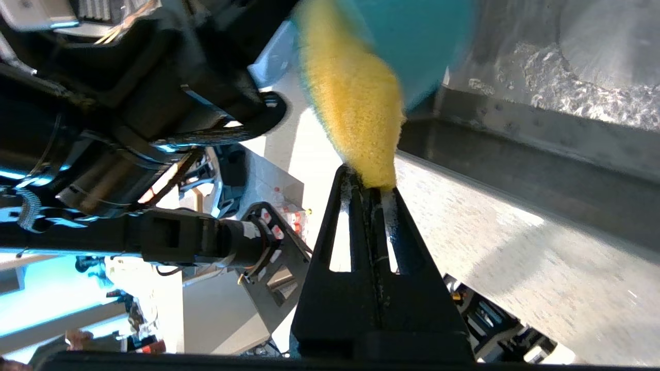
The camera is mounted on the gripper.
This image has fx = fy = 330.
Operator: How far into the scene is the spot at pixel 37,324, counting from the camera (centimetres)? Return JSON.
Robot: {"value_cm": 403.5}
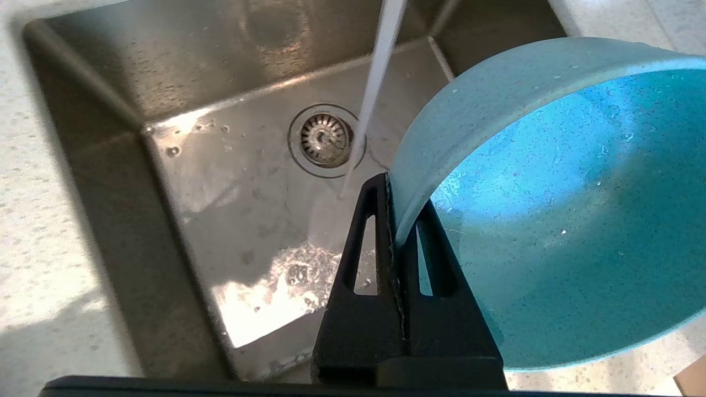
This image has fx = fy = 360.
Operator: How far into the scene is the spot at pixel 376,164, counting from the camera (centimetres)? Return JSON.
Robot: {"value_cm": 54.0}
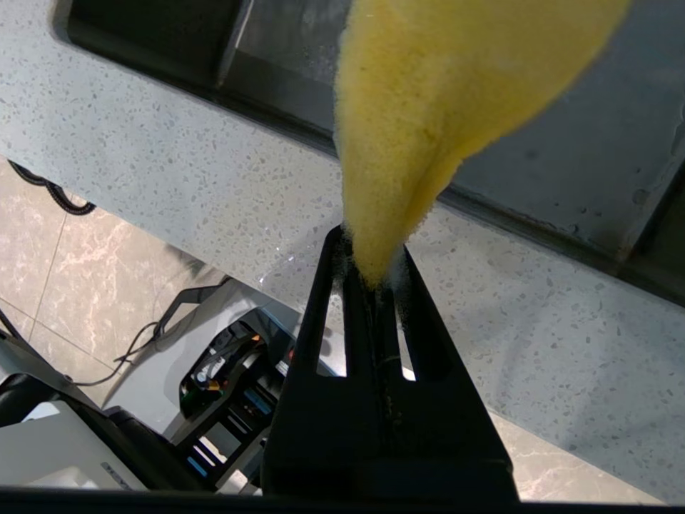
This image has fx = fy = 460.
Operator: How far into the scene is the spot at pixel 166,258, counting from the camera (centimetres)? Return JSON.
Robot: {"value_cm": 136.4}
